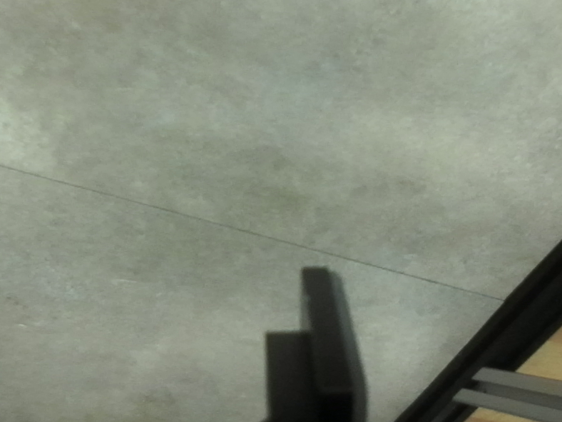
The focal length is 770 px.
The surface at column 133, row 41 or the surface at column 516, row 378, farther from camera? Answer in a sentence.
Seen from the camera, of the surface at column 133, row 41 and the surface at column 516, row 378 the further one is the surface at column 516, row 378.

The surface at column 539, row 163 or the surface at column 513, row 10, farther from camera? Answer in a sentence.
Seen from the camera, of the surface at column 539, row 163 and the surface at column 513, row 10 the further one is the surface at column 539, row 163.

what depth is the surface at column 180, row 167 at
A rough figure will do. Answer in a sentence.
The range from the camera to the surface at column 180, row 167 is 30 centimetres.

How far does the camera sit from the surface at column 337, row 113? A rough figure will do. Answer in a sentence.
The surface at column 337, row 113 has a depth from the camera of 30 centimetres.

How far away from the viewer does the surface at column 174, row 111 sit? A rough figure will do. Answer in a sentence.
From the viewpoint of this photo, the surface at column 174, row 111 is 29 centimetres away.

